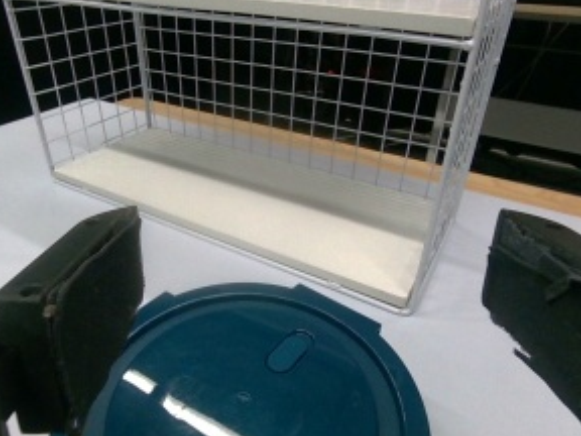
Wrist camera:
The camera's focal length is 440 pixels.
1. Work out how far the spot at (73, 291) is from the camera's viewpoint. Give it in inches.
2.6 in
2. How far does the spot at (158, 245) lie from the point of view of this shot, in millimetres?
379 mm
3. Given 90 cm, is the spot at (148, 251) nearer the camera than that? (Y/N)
Y
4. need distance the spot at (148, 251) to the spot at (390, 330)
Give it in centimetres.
20.8 cm
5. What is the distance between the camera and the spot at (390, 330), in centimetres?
31.0 cm
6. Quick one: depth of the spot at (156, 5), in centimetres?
30.0 cm
